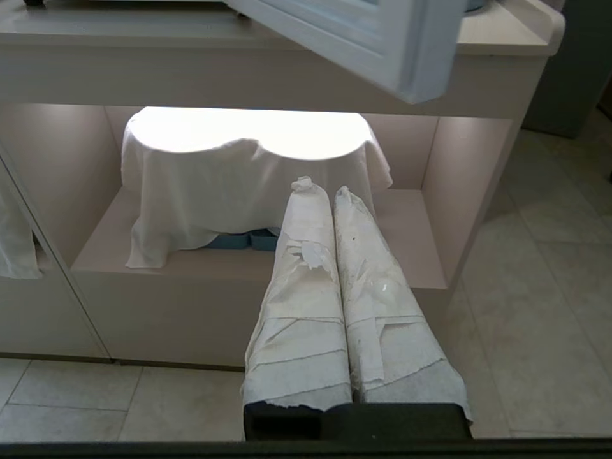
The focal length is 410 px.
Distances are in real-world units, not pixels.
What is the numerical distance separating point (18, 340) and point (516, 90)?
127.4cm

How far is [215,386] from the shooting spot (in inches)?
44.19

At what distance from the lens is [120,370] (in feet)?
3.77

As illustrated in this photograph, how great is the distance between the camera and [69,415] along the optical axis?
3.459 feet

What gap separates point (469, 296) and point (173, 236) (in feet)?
3.21

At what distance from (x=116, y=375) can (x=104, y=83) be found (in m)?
0.86

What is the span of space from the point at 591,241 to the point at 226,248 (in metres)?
1.42

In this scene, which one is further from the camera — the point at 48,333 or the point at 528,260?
the point at 528,260

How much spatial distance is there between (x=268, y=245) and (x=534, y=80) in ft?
1.92

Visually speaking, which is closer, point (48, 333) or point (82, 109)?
point (82, 109)

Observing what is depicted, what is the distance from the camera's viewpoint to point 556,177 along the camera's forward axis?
1872mm

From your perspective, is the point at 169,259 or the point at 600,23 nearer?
the point at 169,259

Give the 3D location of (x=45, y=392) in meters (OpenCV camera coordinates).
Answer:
(-0.704, 0.440, 1.093)

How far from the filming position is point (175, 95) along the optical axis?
0.60 meters

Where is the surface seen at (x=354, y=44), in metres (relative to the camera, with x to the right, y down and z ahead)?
(0.043, -0.166, 0.373)

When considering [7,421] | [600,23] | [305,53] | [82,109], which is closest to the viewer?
[305,53]

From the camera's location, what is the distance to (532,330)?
129.0 cm

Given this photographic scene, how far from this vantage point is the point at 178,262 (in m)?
0.91

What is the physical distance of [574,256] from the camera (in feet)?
5.00

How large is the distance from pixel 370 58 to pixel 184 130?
572mm

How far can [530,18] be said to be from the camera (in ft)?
1.89

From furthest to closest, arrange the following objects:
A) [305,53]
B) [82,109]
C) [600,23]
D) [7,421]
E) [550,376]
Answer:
[600,23]
[550,376]
[7,421]
[82,109]
[305,53]

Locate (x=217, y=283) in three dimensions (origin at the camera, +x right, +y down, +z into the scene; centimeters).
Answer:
(-19.2, 11.6, 89.5)
